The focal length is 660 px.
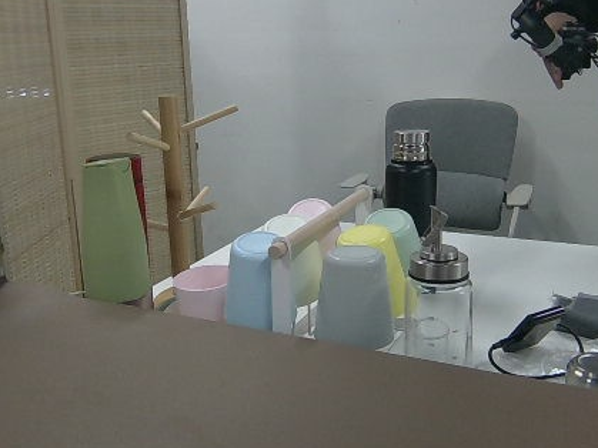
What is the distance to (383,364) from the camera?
527 mm

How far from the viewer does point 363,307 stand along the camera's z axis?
0.595m

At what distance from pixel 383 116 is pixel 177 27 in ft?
3.009

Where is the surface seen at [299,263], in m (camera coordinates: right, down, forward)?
(0.000, 0.041, 0.691)

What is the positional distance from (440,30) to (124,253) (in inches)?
72.32

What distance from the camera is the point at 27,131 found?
4.672 ft

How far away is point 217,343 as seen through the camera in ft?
1.873

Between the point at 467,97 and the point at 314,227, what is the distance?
5.846 feet

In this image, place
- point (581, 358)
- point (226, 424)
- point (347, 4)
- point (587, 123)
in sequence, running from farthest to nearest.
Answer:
point (347, 4) > point (587, 123) > point (581, 358) > point (226, 424)

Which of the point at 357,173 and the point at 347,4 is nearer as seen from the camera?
the point at 347,4

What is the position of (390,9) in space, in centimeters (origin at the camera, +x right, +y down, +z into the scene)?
(32.2, -75.8, 231.4)

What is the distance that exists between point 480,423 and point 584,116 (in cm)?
194.3

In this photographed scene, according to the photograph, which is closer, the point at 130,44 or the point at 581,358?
the point at 581,358

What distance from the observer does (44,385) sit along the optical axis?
51.1 centimetres

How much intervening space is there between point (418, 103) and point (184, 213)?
1.536 m

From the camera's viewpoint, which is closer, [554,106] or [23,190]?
[23,190]

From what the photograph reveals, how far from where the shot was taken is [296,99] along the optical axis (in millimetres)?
2571

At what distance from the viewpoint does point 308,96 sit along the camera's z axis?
2.544 m

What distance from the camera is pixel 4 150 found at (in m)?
1.335

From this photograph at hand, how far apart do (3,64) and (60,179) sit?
344mm

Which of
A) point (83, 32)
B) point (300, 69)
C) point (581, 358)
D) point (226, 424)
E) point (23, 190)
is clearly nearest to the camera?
point (226, 424)

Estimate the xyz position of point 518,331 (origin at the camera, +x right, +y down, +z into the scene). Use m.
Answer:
(0.238, 0.117, 0.727)

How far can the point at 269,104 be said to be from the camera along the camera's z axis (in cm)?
262.5
